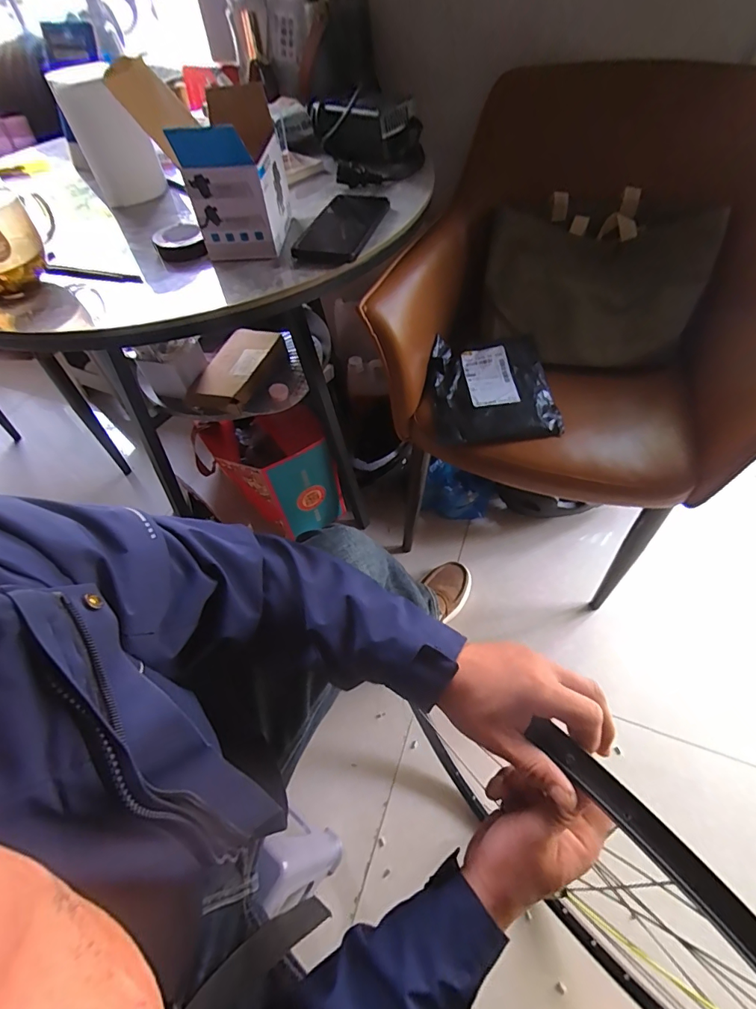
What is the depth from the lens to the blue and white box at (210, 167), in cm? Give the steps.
Edges: (138, 57), (261, 260)
Actual span parallel to the image plane ≈ 26.4 cm
Span in pixels = √((261 − 138)² + (260 − 57)²) = 237 px
Focal length ≈ 430 px
Depth = focal length × actual span / span in pixels = 430 × 26.4 / 237 = 47.9 cm
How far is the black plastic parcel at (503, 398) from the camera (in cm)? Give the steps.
Edges: (426, 391), (550, 391)
Actual span parallel to the image plane ≈ 20.8 cm
Span in pixels = 550 − 426 = 124 px
Depth = focal length × actual span / span in pixels = 430 × 20.8 / 124 = 72.1 cm
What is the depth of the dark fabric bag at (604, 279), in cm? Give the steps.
Edges: (484, 277), (709, 277)
Actual span parallel to the image plane ≈ 38.8 cm
Span in pixels = 709 − 484 = 225 px
Depth = focal length × actual span / span in pixels = 430 × 38.8 / 225 = 74.2 cm
